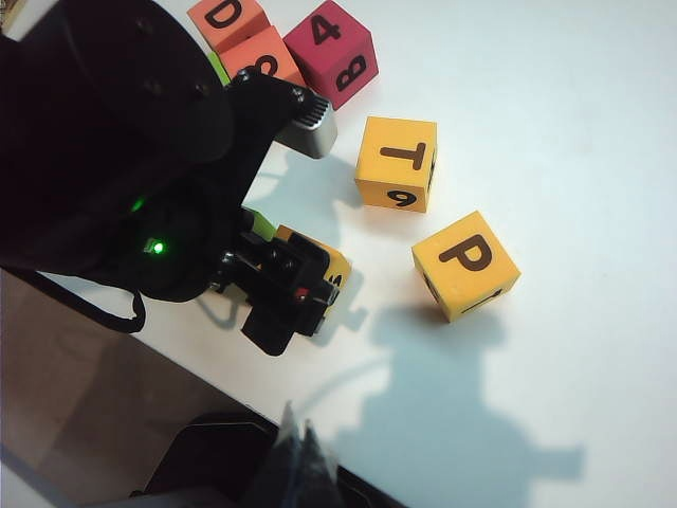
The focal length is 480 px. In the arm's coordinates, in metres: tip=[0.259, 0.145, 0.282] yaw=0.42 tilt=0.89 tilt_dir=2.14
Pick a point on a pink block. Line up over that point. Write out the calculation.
Pink block: pixel (330, 47)
Going straight down, the gripper lands at: (402, 425)
Error right in the picture: about -0.045 m
Error up in the picture: about 0.272 m
Picture right, in the arm's axes = (cos(yaw), sin(yaw)) = (cos(0.42), sin(0.42)) = (0.913, 0.408)
Picture up, in the arm's axes = (-sin(yaw), cos(yaw)) = (-0.408, 0.913)
Move = error right * picture right + error up * picture up = -0.045 * (0.913, 0.408) + 0.272 * (-0.408, 0.913) = (-0.152, 0.230) m
Target = tip + move = (0.259, 0.145) + (-0.152, 0.230) = (0.107, 0.375) m
Length of the move = sqrt((-0.152)^2 + 0.230^2) = 0.276 m
Lined up before moving (within 0.02 m)? 0.276 >= 0.02, so no
